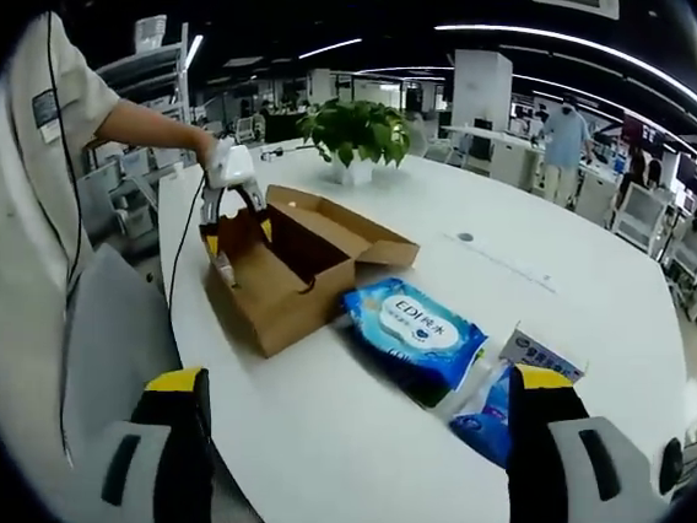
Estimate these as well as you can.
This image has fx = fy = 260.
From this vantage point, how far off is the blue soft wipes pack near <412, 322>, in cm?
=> 30.6 cm
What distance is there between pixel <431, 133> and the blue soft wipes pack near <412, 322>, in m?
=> 5.361 m
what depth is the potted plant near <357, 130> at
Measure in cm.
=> 70.1 cm
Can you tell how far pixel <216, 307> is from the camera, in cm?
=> 39.0 cm
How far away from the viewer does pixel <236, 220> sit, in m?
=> 0.492 m
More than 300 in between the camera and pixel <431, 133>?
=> nope
